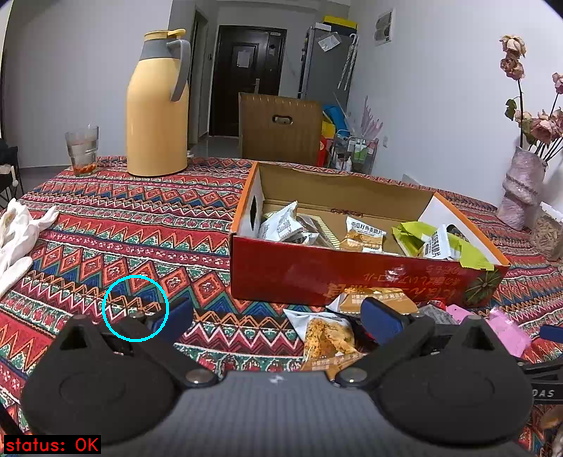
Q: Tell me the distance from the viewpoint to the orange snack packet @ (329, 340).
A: 7 inches
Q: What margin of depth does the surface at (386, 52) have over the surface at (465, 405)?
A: 64 inches
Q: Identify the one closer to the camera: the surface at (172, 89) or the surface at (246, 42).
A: the surface at (172, 89)
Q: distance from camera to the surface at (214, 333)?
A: 8 inches
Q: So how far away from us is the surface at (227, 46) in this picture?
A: 144 inches
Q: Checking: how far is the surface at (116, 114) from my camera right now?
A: 87 inches
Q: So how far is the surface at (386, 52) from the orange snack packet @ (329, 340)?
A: 92 inches
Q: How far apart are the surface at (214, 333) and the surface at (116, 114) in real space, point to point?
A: 116 inches
